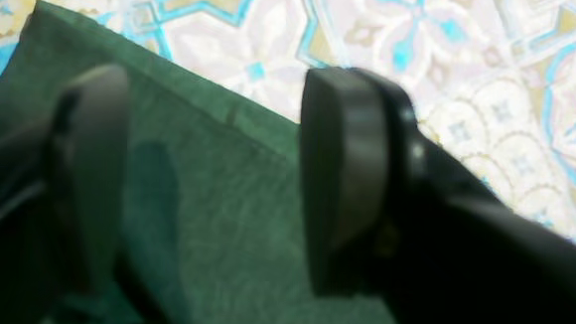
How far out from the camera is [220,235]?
20.8 centimetres

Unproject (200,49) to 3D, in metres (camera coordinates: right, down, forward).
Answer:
(-0.037, -0.047, 0.220)

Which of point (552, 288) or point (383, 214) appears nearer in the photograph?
point (552, 288)

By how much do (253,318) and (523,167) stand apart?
0.157 meters

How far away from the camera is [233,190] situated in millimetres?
211

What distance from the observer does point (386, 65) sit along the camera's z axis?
0.254 meters

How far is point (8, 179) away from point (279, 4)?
178 mm

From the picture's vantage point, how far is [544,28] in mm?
292

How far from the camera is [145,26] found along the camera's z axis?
0.694 feet

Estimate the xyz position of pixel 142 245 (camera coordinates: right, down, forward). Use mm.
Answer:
(-54, 31, 196)

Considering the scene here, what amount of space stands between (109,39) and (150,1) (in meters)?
0.031

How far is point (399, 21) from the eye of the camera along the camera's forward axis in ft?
0.847

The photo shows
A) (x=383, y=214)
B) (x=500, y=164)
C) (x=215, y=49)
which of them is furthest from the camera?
(x=500, y=164)

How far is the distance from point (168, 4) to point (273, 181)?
0.276 feet

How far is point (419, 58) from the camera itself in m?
0.261

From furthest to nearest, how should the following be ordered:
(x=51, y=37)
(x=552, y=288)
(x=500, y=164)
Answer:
(x=500, y=164)
(x=51, y=37)
(x=552, y=288)

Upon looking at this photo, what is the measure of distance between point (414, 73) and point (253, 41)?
0.265ft

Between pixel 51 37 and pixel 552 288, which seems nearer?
pixel 552 288

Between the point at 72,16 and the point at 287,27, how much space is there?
0.093 m

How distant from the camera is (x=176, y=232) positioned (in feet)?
0.665

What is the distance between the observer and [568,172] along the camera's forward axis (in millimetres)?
290

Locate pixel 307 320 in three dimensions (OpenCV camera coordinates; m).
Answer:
(0.007, 0.062, 0.216)
